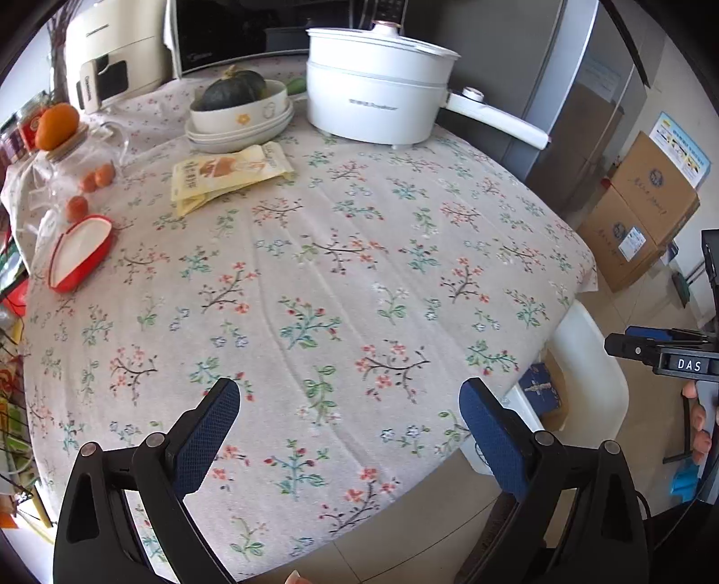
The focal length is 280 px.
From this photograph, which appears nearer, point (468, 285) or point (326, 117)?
point (468, 285)

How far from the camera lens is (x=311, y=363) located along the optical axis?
0.20 m

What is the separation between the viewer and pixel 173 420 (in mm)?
158

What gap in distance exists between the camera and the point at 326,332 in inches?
8.30

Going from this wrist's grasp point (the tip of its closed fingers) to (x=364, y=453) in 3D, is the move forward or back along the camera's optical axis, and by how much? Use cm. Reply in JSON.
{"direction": "forward", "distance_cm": 3.5}

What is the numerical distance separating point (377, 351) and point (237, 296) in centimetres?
12.3

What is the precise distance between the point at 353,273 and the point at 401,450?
151 millimetres

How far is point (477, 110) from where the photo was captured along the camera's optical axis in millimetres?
336

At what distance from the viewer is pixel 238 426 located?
165 mm

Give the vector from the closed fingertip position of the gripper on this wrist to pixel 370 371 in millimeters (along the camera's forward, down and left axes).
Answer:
(67, 15, -14)

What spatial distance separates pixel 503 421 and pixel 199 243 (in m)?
0.28

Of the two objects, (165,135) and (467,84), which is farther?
(467,84)

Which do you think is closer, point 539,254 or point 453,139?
point 539,254

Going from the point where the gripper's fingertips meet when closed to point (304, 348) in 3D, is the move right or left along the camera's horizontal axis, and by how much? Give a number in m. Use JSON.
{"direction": "left", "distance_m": 0.035}

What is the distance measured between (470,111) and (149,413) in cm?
56.1

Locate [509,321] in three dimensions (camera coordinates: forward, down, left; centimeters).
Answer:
(23.3, 1.7, -15.1)

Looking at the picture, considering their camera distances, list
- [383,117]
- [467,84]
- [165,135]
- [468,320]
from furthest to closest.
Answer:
1. [467,84]
2. [165,135]
3. [383,117]
4. [468,320]

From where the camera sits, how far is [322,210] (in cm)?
28.0

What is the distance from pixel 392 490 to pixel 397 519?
0.34m

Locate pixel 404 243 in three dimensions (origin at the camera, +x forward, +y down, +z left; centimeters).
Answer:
(26.8, -6.0, -5.2)

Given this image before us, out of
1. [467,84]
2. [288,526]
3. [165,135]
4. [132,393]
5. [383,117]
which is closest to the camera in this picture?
[288,526]

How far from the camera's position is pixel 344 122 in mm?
334

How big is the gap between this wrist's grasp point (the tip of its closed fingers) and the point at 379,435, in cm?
7.3

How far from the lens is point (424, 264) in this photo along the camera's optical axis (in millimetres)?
257

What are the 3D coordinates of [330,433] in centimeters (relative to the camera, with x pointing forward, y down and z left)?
(17.1, 8.8, 1.4)

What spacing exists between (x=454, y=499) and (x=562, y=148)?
810 mm

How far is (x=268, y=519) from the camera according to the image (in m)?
0.13
